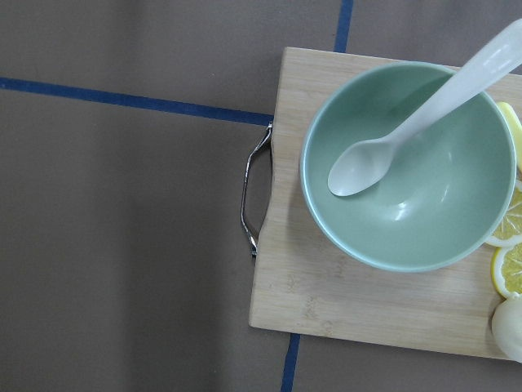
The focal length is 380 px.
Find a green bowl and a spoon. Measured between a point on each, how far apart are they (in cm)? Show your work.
Green bowl: at (441, 199), depth ~ 28.0 cm
Spoon: at (364, 162), depth ~ 27.9 cm
Difference in the image plane ~ 6.3 cm
Depth difference = 28.0 - 27.9 = 0.1 cm
Straight-line distance = sqrt(difference in the image plane**2 + depth difference**2) = sqrt(6.3**2 + 0.1**2) = 6.3 cm
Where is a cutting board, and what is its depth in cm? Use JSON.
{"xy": [312, 290], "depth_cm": 32.2}
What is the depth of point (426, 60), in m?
0.324
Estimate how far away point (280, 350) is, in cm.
34.1
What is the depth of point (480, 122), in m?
0.251
